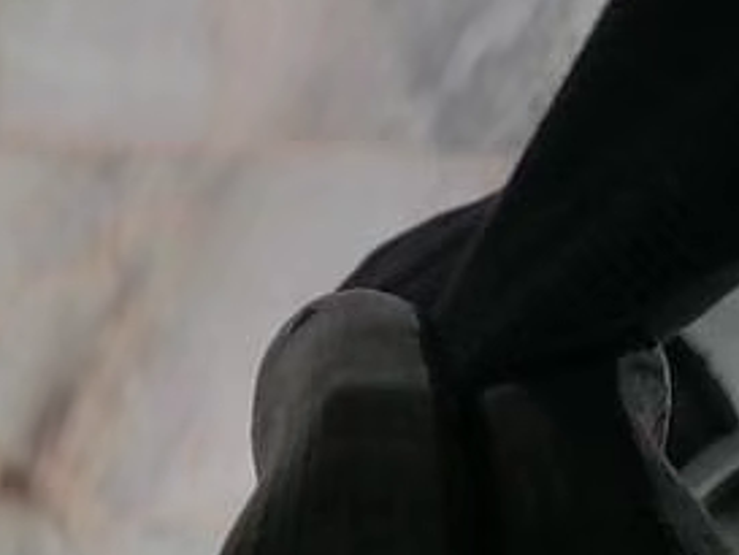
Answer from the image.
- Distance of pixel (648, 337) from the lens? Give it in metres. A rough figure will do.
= 0.08
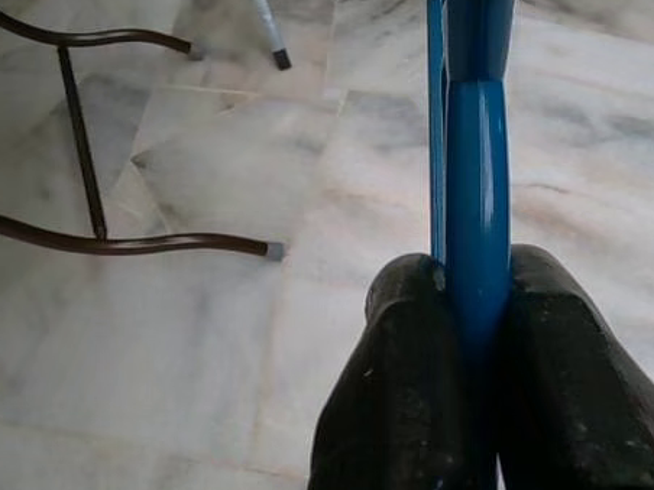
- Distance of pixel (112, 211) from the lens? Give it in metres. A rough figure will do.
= 0.93
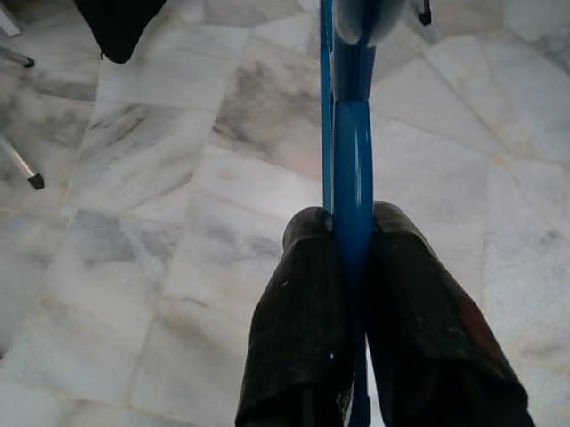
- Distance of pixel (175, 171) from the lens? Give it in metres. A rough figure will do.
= 0.84
